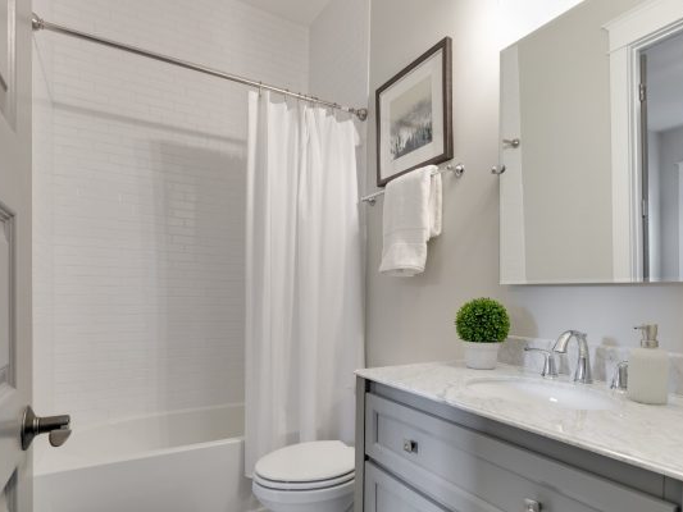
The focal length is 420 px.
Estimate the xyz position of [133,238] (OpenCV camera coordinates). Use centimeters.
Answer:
(-118, -10, 241)

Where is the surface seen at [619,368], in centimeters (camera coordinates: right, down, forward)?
(66, 27, 99)

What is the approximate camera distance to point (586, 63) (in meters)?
1.16

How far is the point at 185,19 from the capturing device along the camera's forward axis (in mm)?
2546

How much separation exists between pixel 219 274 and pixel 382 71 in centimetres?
152

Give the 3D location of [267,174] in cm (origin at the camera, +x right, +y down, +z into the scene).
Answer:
(-33, -37, 190)

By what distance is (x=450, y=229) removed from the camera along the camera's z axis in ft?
5.28

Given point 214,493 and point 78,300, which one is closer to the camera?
point 214,493

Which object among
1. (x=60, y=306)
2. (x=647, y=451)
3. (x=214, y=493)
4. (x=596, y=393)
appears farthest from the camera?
(x=60, y=306)

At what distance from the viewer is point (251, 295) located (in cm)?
188

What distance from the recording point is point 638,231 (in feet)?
3.38

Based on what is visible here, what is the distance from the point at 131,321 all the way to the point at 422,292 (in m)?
1.65

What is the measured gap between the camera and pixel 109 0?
235cm

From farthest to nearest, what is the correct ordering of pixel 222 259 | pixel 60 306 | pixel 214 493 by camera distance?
pixel 222 259, pixel 60 306, pixel 214 493

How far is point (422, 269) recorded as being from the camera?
1.61 m

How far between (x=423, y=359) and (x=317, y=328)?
1.69ft

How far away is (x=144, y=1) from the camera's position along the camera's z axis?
2436mm

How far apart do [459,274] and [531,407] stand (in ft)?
2.42

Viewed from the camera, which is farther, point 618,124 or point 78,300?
point 78,300

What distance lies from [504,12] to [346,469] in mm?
1692

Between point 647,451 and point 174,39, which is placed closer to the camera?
point 647,451

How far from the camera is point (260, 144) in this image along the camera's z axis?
195cm

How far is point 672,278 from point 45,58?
2.60 m
